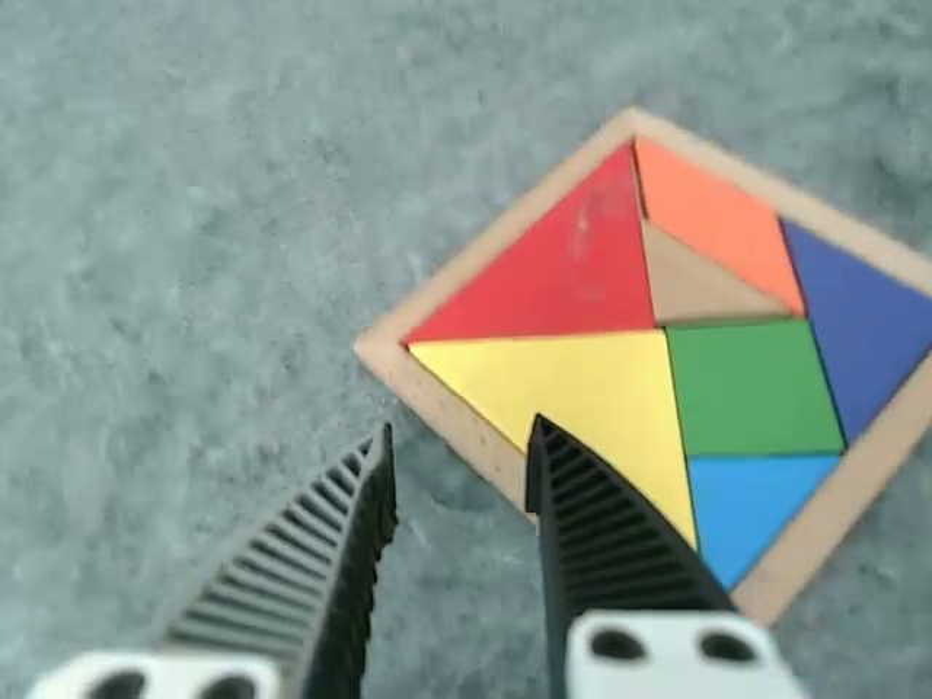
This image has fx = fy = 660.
The green square near (x=750, y=385) has a width of 0.036 meters.
The camera sees the light blue triangle near (x=750, y=497) at a depth of 0.154 meters.
Measured from the camera, the tan triangle near (x=692, y=284) is 0.181 meters away.
The camera is separated from the yellow triangle near (x=583, y=395) by 0.170 meters.
